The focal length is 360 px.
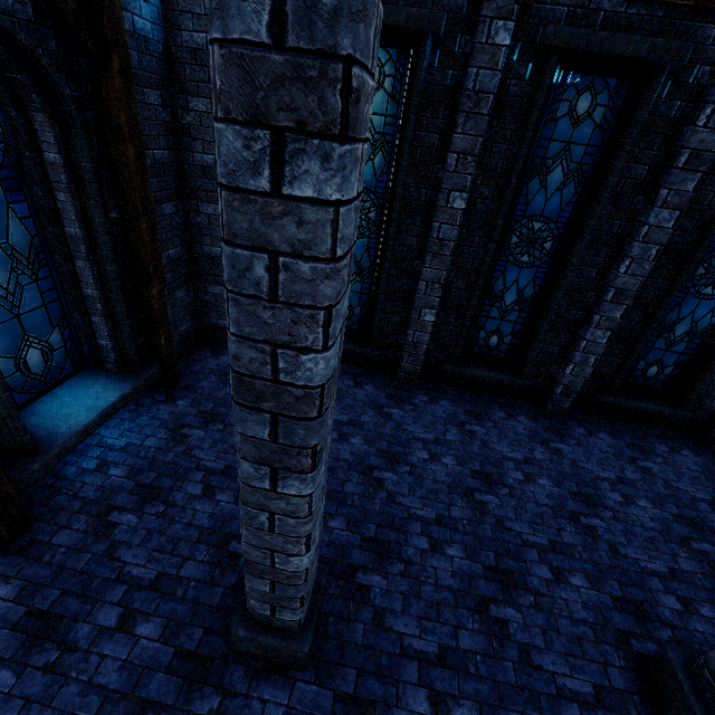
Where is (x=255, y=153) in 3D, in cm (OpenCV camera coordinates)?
(-35, -70, 122)

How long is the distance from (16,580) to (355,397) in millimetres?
4881

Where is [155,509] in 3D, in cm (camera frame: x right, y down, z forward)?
(-248, 187, 439)

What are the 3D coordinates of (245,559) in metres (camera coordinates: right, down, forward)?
(-0.81, 1.45, 2.58)

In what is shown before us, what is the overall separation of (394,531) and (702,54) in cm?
708

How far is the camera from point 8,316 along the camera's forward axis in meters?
4.15

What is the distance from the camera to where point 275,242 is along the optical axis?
4.47 ft

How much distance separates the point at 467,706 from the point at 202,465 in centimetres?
400

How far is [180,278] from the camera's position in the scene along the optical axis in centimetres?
659

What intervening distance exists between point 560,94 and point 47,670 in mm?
8662

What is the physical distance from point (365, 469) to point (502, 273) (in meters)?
4.17

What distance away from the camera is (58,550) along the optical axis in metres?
3.87

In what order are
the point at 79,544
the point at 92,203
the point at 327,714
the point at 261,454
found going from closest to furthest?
the point at 261,454, the point at 327,714, the point at 79,544, the point at 92,203

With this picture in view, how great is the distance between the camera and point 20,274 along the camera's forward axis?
165 inches

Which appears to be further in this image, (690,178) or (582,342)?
(582,342)

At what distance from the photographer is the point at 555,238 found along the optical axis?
5.97 meters

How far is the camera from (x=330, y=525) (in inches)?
178

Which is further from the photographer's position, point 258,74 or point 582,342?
point 582,342

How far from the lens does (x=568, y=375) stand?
6641 mm

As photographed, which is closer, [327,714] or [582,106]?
[327,714]

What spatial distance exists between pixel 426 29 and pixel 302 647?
276 inches

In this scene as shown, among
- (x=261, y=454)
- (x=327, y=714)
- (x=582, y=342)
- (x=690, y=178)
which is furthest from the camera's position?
(x=582, y=342)

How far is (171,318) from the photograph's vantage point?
6562 mm
